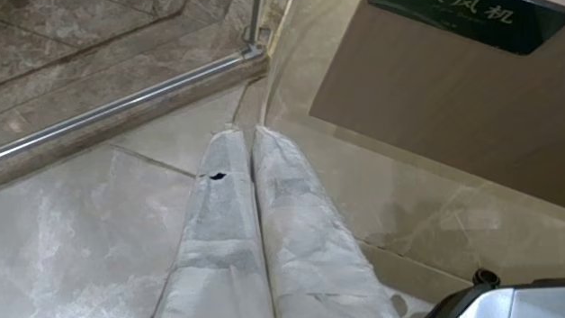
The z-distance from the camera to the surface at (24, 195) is 721 mm.
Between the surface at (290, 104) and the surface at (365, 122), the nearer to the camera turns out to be the surface at (365, 122).
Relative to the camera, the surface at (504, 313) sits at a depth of 506 mm.
